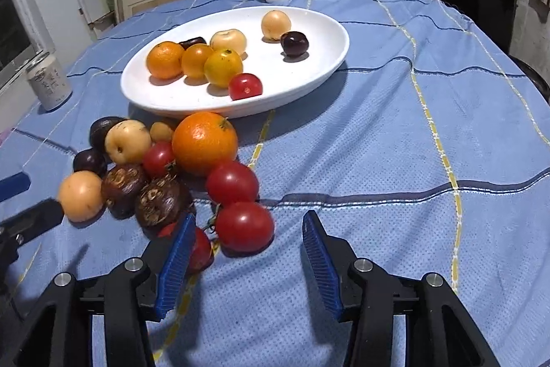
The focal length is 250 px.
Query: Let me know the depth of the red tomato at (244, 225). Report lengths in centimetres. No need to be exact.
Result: 13 centimetres
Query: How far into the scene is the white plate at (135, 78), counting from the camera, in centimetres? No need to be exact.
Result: 26 centimetres
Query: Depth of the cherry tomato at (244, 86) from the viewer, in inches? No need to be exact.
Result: 8 inches
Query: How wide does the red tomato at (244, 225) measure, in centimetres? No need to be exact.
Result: 3 centimetres
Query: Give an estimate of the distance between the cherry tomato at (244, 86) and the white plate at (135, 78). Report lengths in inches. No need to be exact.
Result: 6 inches
